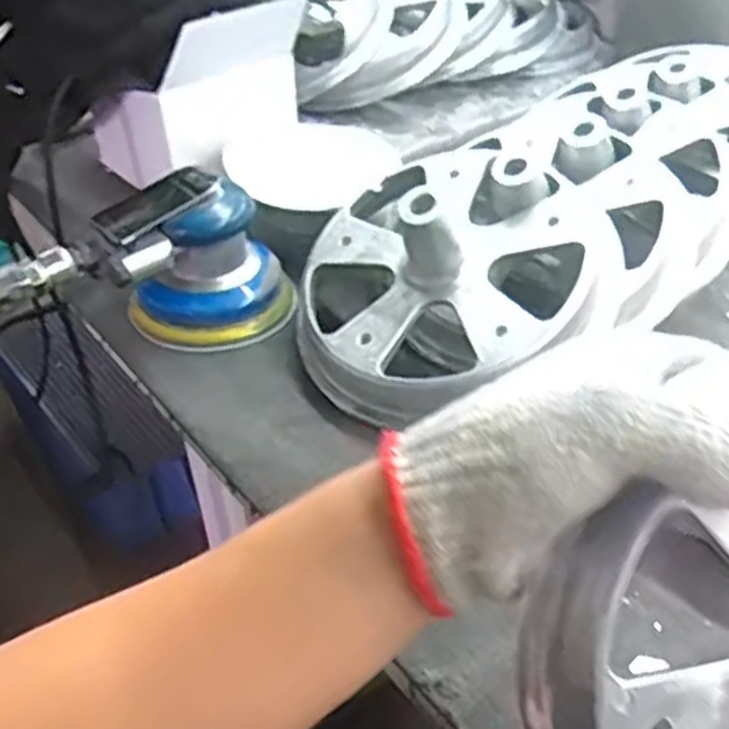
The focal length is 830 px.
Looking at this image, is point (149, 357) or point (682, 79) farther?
point (682, 79)

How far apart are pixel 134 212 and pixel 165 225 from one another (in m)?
0.020

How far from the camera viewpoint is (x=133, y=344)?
59.3 centimetres

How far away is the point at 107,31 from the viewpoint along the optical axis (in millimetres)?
610

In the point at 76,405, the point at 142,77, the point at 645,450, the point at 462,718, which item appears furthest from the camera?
the point at 76,405

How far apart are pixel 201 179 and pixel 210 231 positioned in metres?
0.032

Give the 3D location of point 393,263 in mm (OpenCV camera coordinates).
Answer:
(20, -63, 559)

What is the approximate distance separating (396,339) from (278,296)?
12.2 centimetres

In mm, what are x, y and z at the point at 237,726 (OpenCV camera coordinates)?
(-47, 134, 297)

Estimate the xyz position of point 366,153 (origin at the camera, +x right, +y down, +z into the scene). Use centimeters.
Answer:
(0.4, -18.1, 76.8)

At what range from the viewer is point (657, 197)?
1.830ft

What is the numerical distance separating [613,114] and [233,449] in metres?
0.368

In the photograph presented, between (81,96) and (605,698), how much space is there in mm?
555

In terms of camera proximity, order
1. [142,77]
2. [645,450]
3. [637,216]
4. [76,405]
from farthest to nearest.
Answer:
1. [76,405]
2. [142,77]
3. [637,216]
4. [645,450]

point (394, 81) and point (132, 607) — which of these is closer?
point (132, 607)

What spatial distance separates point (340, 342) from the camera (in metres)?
0.525

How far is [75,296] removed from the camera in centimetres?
61.4

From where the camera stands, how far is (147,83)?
0.637 metres

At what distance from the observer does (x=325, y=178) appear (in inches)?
29.96

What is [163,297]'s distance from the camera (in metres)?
0.583

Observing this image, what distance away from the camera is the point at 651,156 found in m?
0.592

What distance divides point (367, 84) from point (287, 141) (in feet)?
0.419

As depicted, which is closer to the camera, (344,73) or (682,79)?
(682,79)
